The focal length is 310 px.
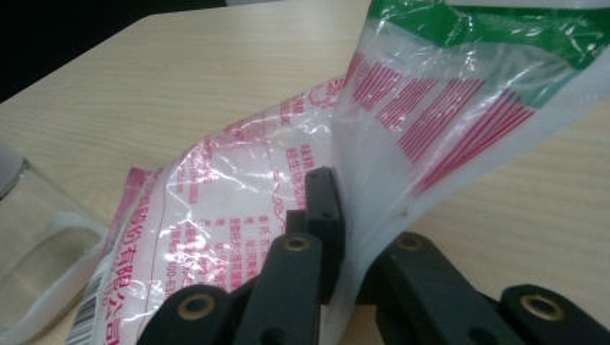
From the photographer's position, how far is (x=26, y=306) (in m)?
0.15

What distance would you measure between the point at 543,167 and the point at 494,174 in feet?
0.08

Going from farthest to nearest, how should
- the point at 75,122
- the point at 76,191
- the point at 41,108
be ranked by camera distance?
the point at 41,108 > the point at 75,122 > the point at 76,191

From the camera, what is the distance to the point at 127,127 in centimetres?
28.3

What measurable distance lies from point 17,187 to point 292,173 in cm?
13.4

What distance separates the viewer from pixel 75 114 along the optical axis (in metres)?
0.33

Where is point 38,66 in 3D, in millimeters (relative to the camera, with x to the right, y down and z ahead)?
(-426, -169, 497)

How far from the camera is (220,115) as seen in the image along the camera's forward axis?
0.851ft

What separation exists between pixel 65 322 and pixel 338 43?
0.29 m

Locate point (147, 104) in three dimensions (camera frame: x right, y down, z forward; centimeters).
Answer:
(-15.4, -6.7, 30.6)

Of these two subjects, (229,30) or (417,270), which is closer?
(417,270)

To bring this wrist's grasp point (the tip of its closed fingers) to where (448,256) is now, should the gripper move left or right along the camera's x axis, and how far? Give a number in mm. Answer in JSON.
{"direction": "right", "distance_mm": 54}

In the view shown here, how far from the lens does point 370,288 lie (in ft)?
0.24

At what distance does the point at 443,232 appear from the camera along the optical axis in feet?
0.47

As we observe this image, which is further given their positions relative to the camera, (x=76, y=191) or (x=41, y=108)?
(x=41, y=108)

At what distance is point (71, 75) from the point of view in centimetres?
41.7

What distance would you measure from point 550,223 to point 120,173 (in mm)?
269

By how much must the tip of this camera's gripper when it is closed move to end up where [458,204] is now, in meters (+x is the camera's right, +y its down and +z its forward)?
(0.066, 0.009, 0.040)

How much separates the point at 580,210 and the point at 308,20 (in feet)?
1.04

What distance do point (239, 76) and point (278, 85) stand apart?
5.2 cm

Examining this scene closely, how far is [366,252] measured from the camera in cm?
7.4

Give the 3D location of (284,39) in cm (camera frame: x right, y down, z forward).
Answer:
(-2.2, -14.3, 33.6)

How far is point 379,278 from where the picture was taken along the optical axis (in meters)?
0.07

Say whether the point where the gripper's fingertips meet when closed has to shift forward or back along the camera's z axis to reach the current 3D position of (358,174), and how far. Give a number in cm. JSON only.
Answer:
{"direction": "back", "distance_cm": 2.8}

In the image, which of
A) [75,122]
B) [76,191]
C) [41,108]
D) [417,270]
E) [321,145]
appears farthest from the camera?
[41,108]

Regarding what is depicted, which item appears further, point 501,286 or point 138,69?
point 138,69

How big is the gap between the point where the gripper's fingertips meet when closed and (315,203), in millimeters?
30
